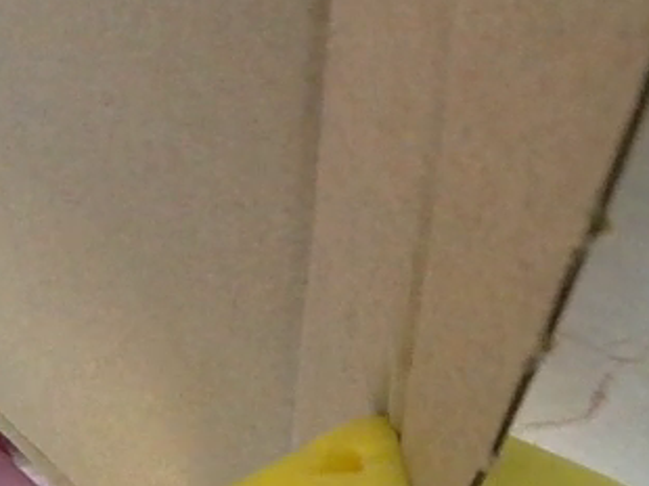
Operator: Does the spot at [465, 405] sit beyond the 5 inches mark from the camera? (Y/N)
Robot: N
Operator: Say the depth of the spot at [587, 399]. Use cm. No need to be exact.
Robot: 14 centimeters
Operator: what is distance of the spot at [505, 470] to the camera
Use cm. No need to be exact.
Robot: 8 centimeters
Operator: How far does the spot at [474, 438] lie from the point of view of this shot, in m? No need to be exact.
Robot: 0.07 meters
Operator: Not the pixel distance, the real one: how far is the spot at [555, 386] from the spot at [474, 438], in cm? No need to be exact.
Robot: 7 centimeters
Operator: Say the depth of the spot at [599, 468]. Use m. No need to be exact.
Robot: 0.14 meters
